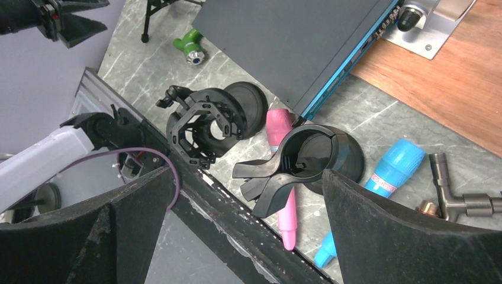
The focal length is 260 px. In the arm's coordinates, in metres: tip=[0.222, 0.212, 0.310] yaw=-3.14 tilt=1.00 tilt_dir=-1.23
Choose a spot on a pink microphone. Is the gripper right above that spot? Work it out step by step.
Pink microphone: pixel (279, 127)
Spot straight below the gripper: (290, 166)
Error right in the picture ≈ -0.085 m
Error up in the picture ≈ 0.052 m
Picture right, in the arm's axes = (cos(yaw), sin(yaw)) = (cos(-3.14), sin(-3.14)) = (-1.000, -0.002)
Picture up, in the arm's axes = (-sin(yaw), cos(yaw)) = (0.002, -1.000)
Move = error right * picture right + error up * picture up = -0.085 * (-1.000, -0.002) + 0.052 * (0.002, -1.000) = (0.085, -0.052) m
Target = tip + move = (0.222, 0.212) + (0.085, -0.052) = (0.307, 0.160) m
Distance to move = sqrt(0.085^2 + (-0.052)^2) = 0.100 m
Lined up (within 0.02 m)? 0.100 >= 0.02, so no
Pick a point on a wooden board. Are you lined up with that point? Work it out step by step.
Wooden board: pixel (449, 86)
Spot straight below the gripper: (290, 166)
Error right in the picture ≈ 0.147 m
Error up in the picture ≈ 0.101 m
Picture right, in the arm's axes = (cos(yaw), sin(yaw)) = (cos(-3.14), sin(-3.14)) = (-1.000, -0.002)
Picture up, in the arm's axes = (-sin(yaw), cos(yaw)) = (0.002, -1.000)
Move = error right * picture right + error up * picture up = 0.147 * (-1.000, -0.002) + 0.101 * (0.002, -1.000) = (-0.147, -0.101) m
Target = tip + move = (0.222, 0.212) + (-0.147, -0.101) = (0.075, 0.111) m
Distance to move = sqrt((-0.147)^2 + (-0.101)^2) = 0.178 m
Lined up (within 0.02 m)? 0.178 >= 0.02, so no
